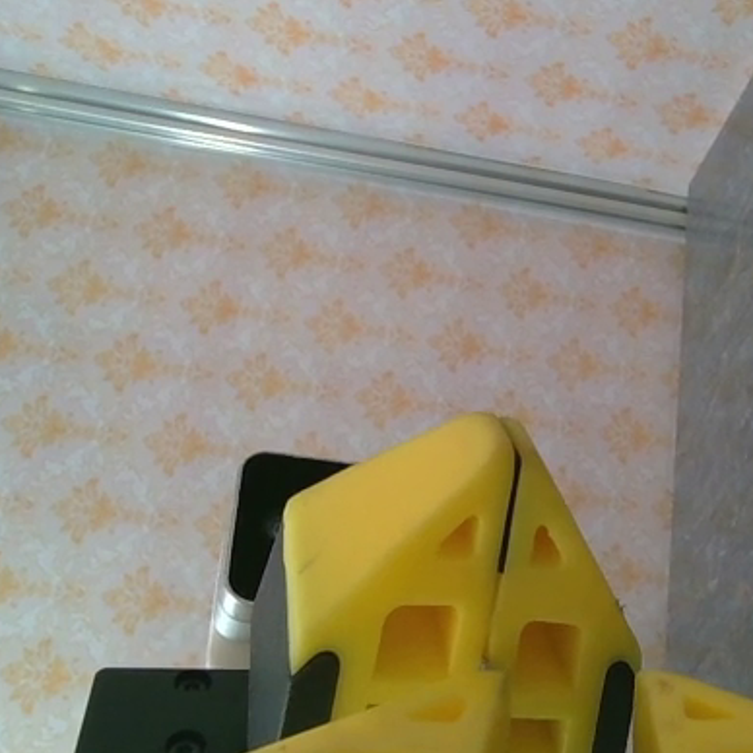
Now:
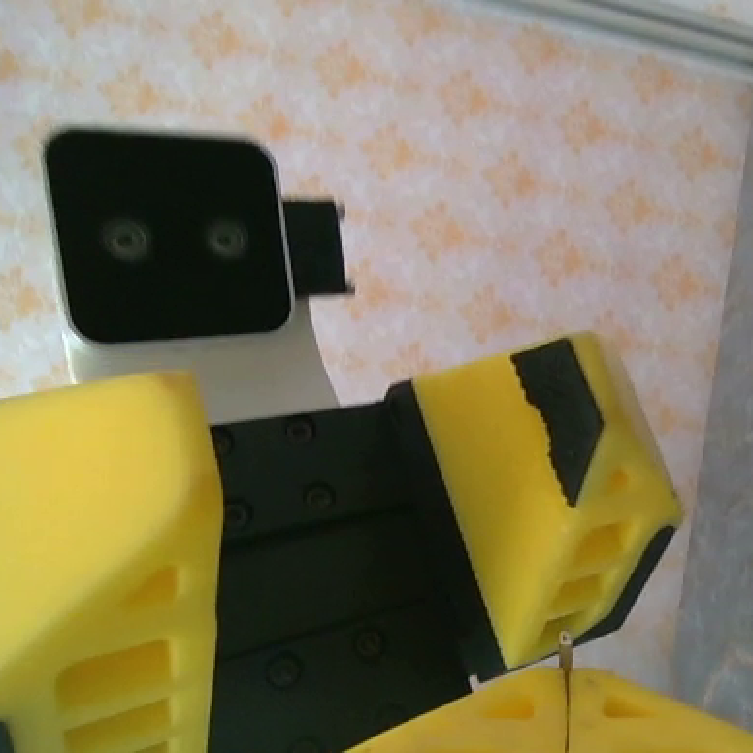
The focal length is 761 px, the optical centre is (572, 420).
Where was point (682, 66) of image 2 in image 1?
[615, 234]
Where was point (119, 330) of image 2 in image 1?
moved
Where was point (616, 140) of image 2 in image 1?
[557, 303]
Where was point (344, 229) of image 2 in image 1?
[290, 403]
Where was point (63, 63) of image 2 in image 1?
[13, 261]
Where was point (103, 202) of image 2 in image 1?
moved
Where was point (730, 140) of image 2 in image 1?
[668, 297]
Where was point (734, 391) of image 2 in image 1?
[692, 538]
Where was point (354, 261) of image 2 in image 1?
[300, 433]
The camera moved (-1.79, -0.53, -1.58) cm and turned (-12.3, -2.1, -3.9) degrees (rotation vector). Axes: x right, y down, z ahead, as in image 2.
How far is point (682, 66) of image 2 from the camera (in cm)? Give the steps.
Match in image 1: (615, 234)
Lens distortion: small
Corrected for the turn = (615, 234) rotated by (12.3, 2.1, 3.9) degrees = (667, 52)
Shift in x = 667 - 682 = -15 px
Pixels from centre = 667 - 572 = 95 px
Depth = (focal length · move right - pixels from centre · move ahead) / shift = (761 · (-1.79) - 95 · (-1.58)) / (-15) = (-1362.19 - (-150.1)) / (-15) = -1212.09 / (-15) = 80.8 cm
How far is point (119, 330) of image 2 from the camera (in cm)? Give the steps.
Match in image 1: it moved, so can't triangulate
Estimated depth ≈ 14.8 cm
